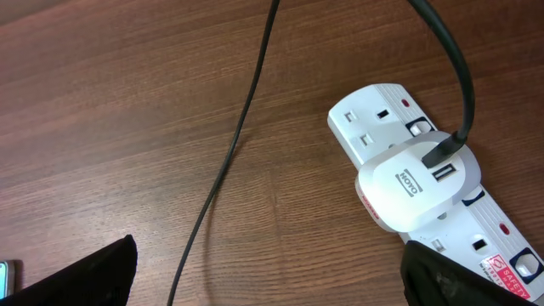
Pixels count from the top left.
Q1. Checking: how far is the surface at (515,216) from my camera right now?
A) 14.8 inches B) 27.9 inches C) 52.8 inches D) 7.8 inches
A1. D

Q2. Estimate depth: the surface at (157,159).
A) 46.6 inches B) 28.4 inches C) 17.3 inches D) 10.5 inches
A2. D

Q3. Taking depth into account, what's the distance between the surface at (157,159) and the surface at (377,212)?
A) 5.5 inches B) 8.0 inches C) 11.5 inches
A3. B

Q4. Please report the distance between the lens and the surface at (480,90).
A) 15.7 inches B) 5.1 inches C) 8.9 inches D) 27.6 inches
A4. C

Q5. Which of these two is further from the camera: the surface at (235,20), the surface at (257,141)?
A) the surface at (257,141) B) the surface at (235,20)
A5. B

